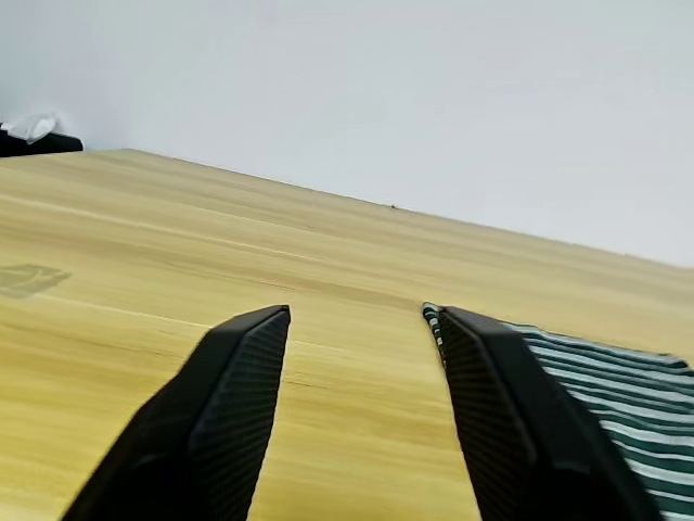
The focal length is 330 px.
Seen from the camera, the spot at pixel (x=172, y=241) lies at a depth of 39.5cm.
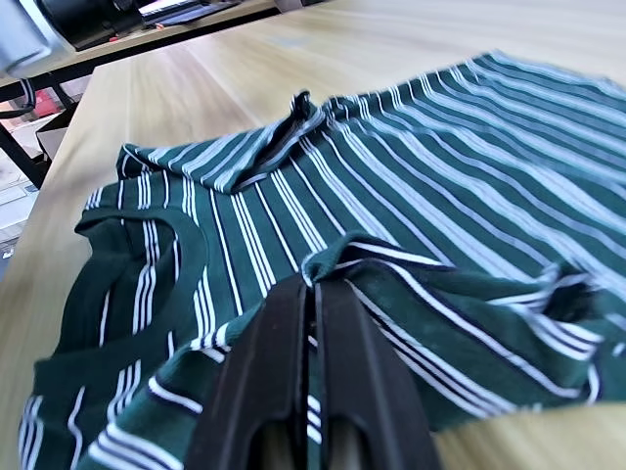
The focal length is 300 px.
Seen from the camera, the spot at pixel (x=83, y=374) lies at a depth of 12.5cm.
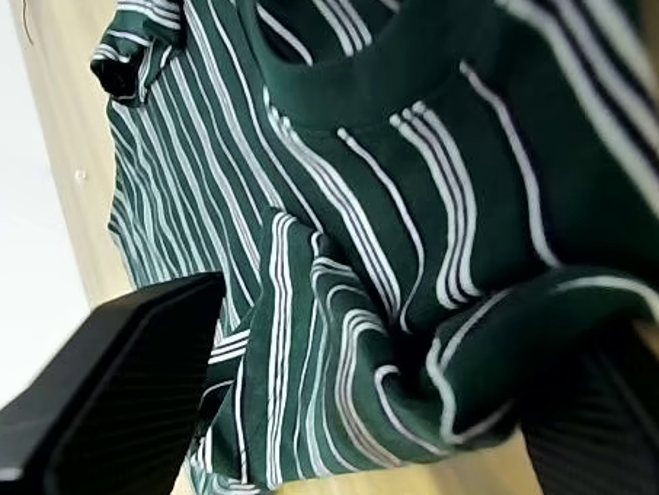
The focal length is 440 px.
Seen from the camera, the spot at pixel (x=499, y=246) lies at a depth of 7.3cm.
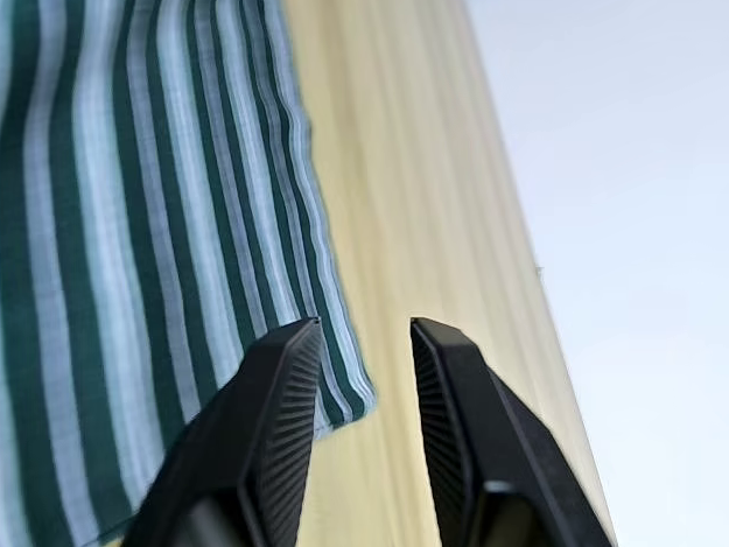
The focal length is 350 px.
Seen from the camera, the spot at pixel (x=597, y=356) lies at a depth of 55.1cm.
